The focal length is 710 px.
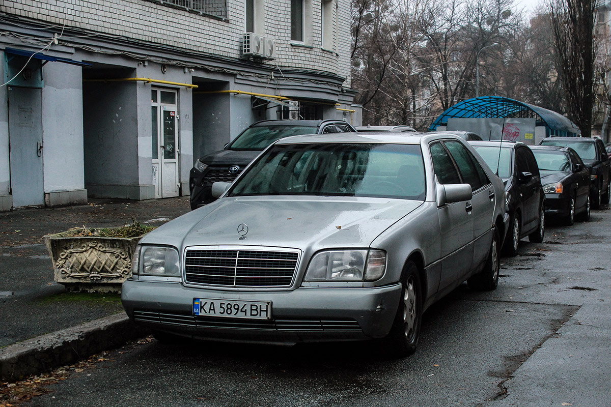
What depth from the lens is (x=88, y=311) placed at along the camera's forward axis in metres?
5.62

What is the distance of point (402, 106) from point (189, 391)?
38658 mm

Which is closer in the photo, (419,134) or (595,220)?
(419,134)

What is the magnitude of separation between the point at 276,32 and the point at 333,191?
58.2 ft

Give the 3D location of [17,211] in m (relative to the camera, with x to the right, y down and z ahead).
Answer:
(-5.46, 0.16, 13.37)

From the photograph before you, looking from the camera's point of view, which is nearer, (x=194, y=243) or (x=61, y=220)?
(x=194, y=243)

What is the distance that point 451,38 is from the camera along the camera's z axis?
176 feet

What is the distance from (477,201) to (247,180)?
2.13 m

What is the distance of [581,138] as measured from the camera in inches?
769

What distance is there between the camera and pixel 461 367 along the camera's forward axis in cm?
457

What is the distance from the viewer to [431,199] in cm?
529

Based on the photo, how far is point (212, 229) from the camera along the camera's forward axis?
4691 mm

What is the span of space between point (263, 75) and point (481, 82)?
125ft

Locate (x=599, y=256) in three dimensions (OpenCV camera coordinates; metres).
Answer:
(3.99, 0.72, 9.59)

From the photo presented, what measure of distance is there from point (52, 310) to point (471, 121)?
27.5 metres

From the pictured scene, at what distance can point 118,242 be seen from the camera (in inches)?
238

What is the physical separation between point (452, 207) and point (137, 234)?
273cm

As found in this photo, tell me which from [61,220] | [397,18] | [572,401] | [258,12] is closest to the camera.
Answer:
[572,401]

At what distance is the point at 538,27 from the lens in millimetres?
61156

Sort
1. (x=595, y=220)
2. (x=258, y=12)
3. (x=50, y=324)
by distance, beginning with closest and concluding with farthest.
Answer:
(x=50, y=324)
(x=595, y=220)
(x=258, y=12)

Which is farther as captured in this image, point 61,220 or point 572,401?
point 61,220

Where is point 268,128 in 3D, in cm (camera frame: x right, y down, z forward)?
(-73, -145, 1370)

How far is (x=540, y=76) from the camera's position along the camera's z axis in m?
59.2
